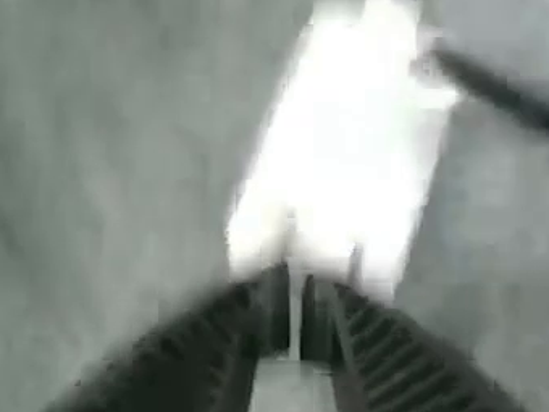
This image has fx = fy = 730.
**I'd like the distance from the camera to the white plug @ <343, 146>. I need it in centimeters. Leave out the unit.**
12.7

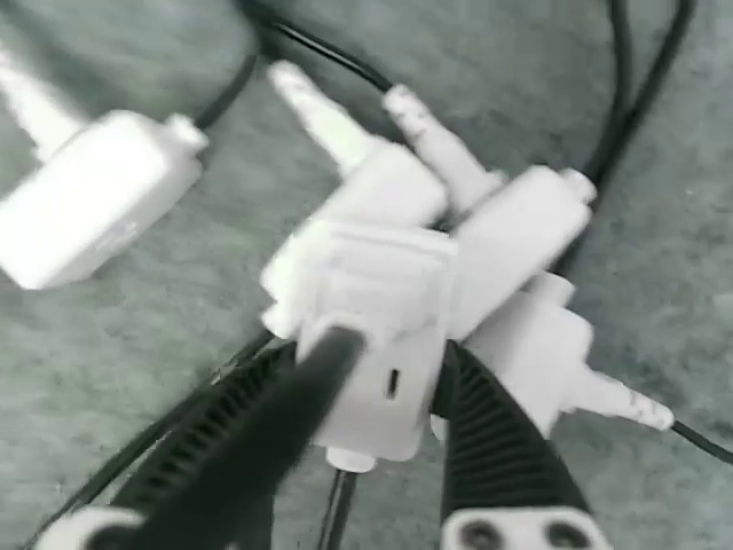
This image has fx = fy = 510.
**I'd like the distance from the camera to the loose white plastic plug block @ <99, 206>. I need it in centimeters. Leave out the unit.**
12.6

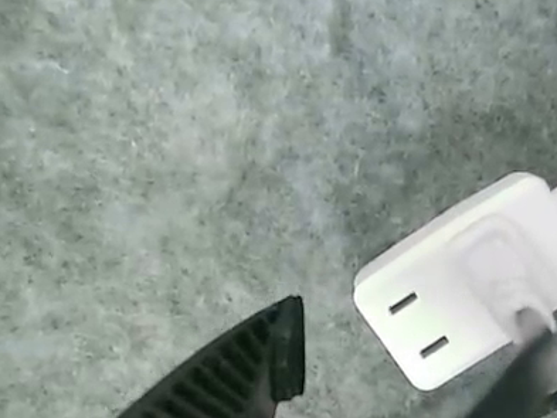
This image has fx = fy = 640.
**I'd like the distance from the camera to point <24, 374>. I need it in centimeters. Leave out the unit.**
17.3

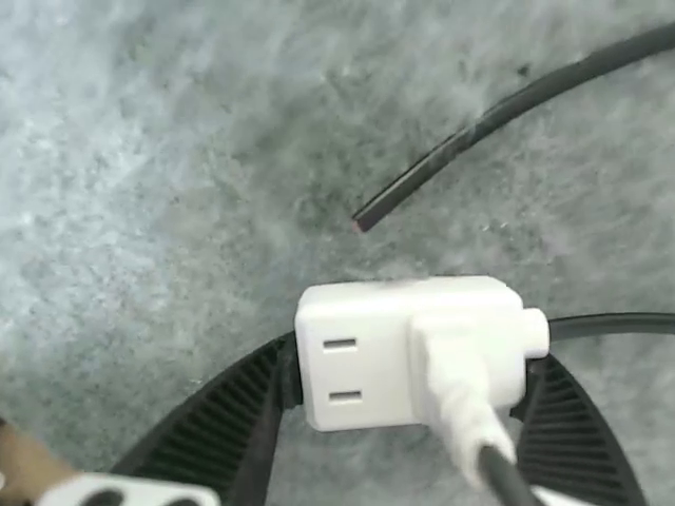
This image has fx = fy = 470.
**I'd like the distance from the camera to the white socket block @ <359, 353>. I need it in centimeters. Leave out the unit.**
10.3

